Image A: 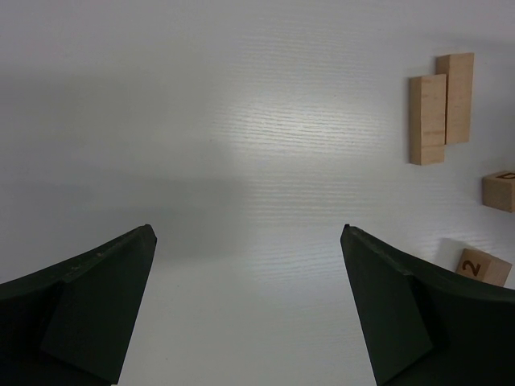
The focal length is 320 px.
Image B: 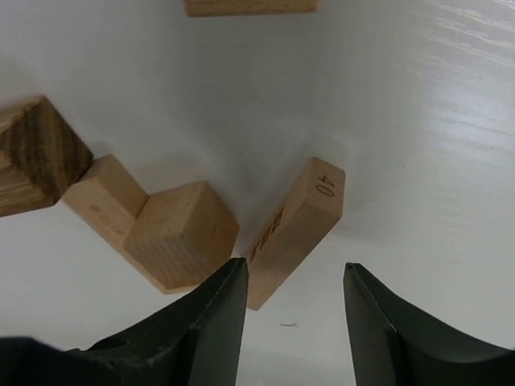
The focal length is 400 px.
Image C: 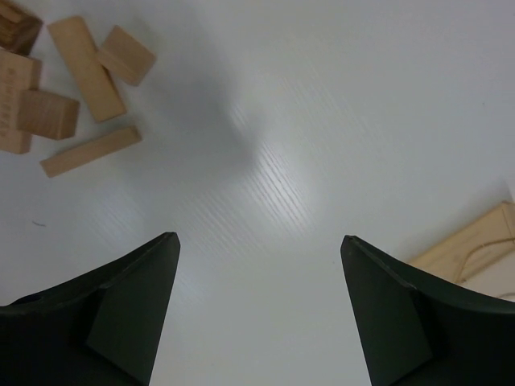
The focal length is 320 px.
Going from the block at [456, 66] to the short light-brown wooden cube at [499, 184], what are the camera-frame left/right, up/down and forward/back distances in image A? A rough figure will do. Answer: right: 61 mm, down: 98 mm, forward: 33 mm
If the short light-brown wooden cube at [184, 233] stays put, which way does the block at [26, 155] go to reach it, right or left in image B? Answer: right
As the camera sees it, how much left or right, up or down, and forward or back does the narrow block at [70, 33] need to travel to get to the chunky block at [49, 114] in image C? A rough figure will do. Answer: left: 15 mm, down: 60 mm, back: 1 mm
